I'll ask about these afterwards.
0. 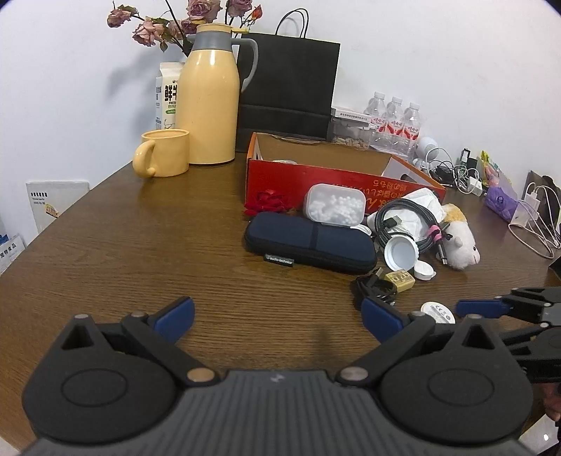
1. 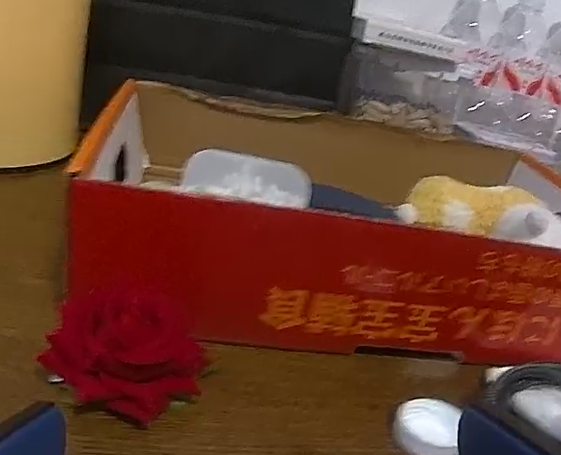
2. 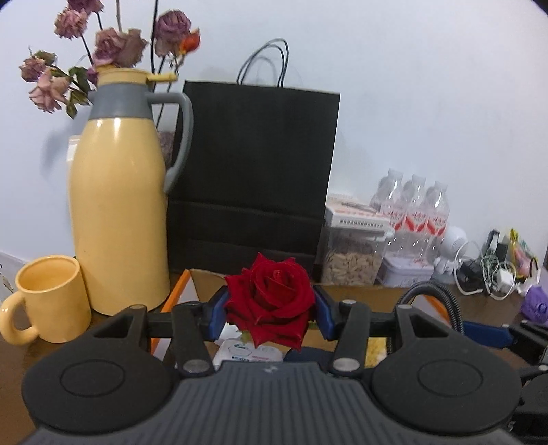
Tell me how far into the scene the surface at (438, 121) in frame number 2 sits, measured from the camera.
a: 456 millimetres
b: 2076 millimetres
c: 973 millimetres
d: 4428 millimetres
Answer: a
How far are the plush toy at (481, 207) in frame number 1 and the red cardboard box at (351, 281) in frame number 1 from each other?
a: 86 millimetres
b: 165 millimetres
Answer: b
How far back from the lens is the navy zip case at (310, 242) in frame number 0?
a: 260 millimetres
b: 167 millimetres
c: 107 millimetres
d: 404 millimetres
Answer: a
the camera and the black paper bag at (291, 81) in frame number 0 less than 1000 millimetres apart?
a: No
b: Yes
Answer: b
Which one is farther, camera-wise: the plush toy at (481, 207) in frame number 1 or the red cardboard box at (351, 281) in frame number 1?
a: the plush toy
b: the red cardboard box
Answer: a
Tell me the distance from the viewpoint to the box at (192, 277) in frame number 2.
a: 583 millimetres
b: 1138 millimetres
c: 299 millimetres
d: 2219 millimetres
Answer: c
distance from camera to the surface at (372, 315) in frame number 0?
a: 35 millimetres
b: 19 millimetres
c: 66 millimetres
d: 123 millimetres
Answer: d
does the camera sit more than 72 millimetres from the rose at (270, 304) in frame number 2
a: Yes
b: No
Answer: a
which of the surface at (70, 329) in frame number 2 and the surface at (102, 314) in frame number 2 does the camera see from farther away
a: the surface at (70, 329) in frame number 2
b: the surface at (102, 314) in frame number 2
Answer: b
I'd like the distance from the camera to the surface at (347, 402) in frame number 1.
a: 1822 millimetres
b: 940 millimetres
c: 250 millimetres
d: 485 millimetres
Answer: c
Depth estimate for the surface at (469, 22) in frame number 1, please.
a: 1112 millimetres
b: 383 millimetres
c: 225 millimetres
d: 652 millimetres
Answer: d
